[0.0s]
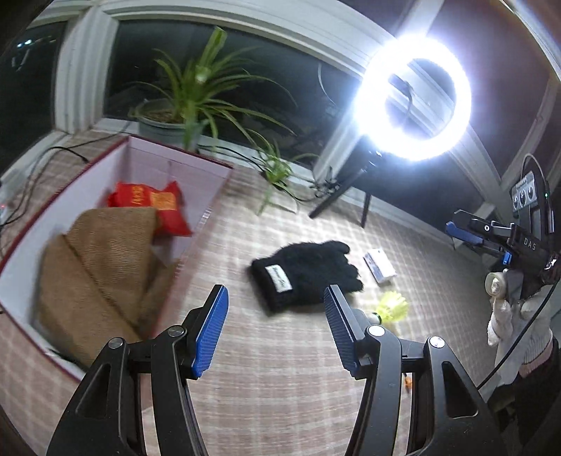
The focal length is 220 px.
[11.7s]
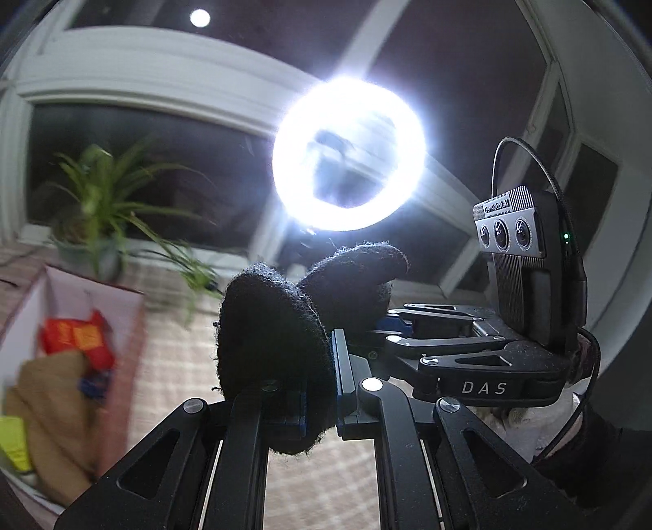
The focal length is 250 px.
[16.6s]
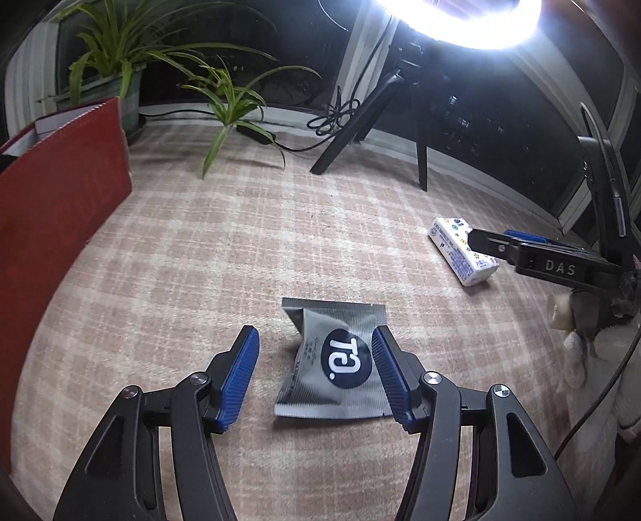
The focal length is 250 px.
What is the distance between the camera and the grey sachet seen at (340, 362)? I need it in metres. 0.133 m
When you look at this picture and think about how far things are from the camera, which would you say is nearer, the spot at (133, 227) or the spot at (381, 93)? the spot at (133, 227)
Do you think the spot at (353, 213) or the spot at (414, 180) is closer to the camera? the spot at (353, 213)
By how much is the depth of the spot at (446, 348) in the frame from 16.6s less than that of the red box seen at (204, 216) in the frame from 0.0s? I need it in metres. 0.046 m
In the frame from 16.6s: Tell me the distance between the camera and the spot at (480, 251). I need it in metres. 0.164 m
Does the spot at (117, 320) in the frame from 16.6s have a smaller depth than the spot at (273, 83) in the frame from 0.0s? yes
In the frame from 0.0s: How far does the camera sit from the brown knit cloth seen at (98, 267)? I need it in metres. 0.159 m
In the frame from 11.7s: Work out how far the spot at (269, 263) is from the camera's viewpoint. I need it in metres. 0.571 m
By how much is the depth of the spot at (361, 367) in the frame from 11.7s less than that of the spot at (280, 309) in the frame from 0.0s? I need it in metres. 0.194 m
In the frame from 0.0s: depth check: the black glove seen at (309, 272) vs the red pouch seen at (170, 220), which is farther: the black glove
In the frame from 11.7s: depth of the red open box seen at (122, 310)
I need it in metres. 0.269 m
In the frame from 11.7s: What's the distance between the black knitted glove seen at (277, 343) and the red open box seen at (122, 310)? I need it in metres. 0.321 m
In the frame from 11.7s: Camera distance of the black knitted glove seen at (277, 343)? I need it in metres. 0.088 m
